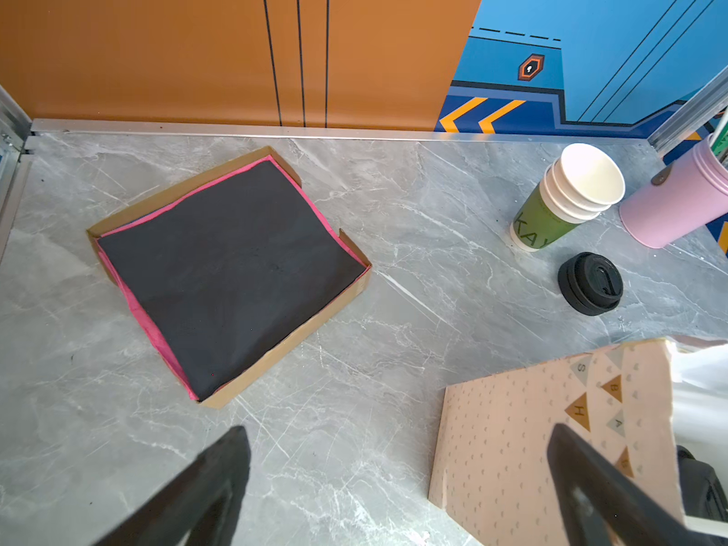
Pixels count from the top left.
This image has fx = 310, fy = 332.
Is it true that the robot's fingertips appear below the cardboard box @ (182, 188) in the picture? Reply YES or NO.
YES.

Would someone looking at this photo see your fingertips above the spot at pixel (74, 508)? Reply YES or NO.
YES.

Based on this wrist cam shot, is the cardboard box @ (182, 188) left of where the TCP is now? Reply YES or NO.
YES.

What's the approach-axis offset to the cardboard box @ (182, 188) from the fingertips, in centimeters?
29 centimeters ahead.

